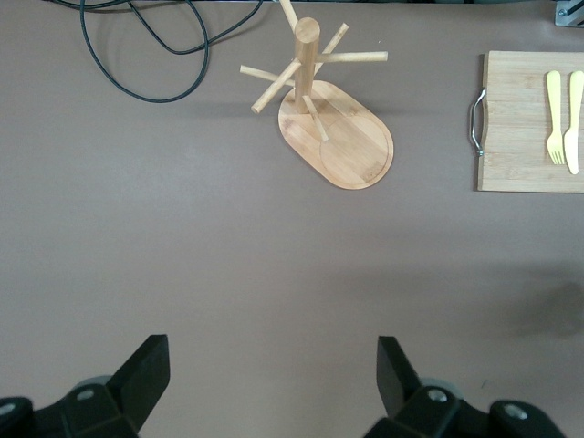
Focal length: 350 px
Looking at the spot at (299, 31) and the spot at (128, 71), the camera sits closer to the spot at (299, 31).
Along the camera's viewing axis, the spot at (98, 38) is 61.3 cm out.
distance from the spot at (451, 274) to the spot at (98, 38) is roughly 75.4 cm
The depth of the spot at (451, 274) is 64.1 cm.
Between the spot at (355, 200) and the spot at (299, 31), the distance is 34.7 cm.
The spot at (547, 211) sits 63.5 cm from the camera.
As the crow flies, the spot at (157, 100) to the spot at (547, 211) is 72.7 cm.
